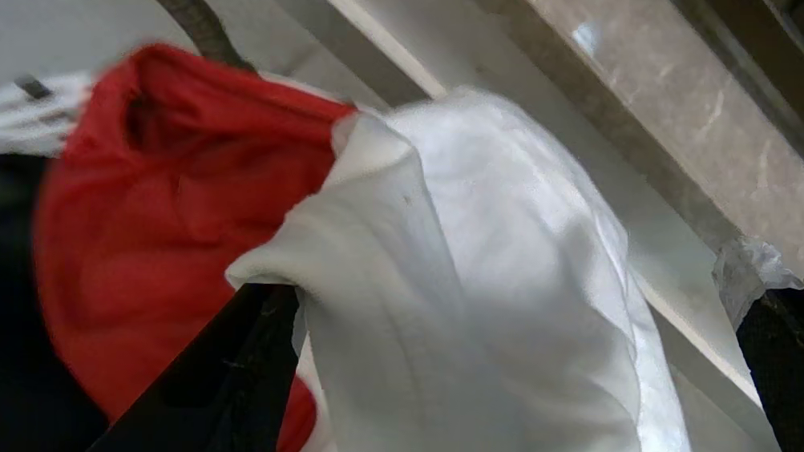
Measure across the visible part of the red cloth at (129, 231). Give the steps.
Actual size ≈ 11.7 cm
Opposite edges: (49, 330), (256, 77)
Size in pixels = √((256 − 49)² + (330 − 77)²) = 327 px
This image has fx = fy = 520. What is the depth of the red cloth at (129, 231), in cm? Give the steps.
Distance from the camera = focal length × actual size ÷ size in pixels = 520 × 11.7 ÷ 327 = 18.6 cm
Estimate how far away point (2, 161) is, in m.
0.188
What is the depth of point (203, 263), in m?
0.181
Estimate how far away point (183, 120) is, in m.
0.194
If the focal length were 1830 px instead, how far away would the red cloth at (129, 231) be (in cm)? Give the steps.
Distance from the camera = focal length × actual size ÷ size in pixels = 1830 × 11.7 ÷ 327 = 65.5 cm
